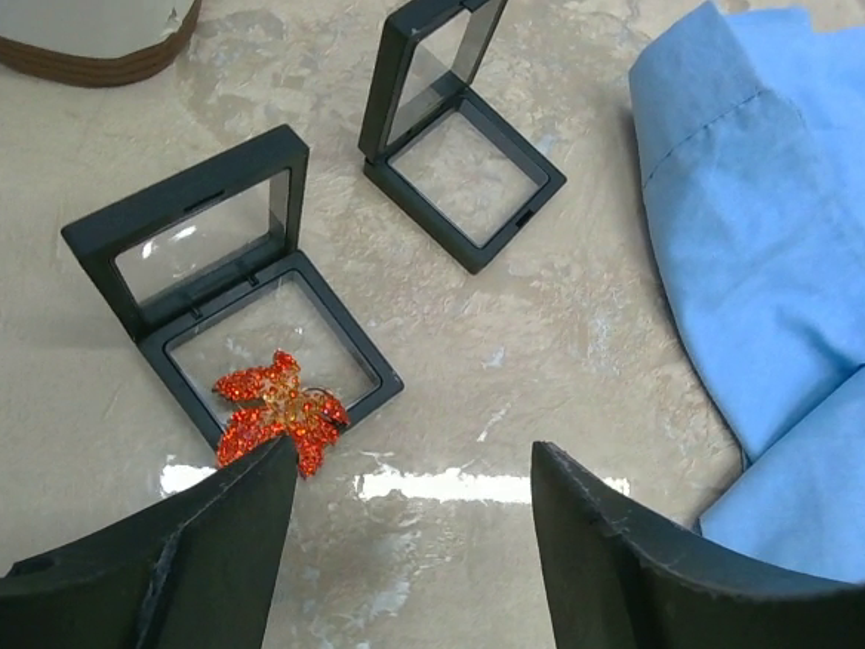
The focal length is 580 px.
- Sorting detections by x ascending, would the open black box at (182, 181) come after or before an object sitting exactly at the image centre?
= before
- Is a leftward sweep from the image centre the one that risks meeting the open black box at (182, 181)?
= yes
